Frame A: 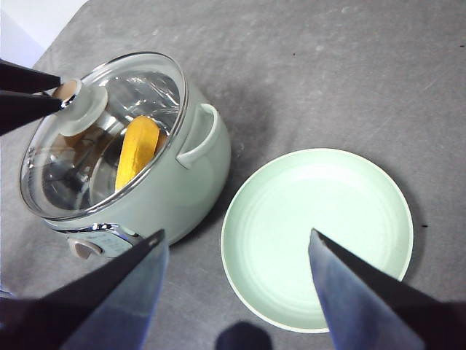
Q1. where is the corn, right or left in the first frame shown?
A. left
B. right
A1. A.

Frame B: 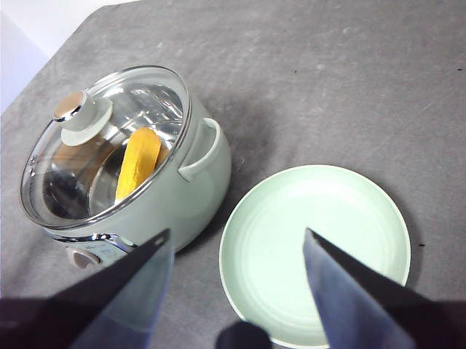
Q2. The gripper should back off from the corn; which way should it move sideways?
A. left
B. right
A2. B.

